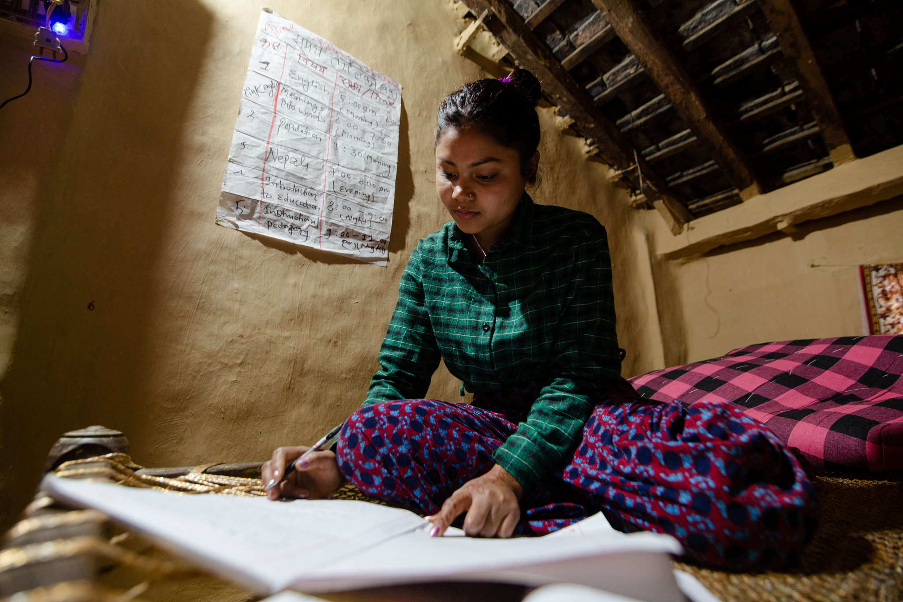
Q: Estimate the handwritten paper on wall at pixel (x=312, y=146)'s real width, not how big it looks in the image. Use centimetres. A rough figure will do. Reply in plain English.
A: 46cm or so.
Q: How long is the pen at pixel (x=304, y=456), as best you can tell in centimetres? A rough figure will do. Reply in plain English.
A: It's 15cm long.
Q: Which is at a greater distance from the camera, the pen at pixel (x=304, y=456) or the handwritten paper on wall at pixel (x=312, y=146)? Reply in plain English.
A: The handwritten paper on wall, by depth.
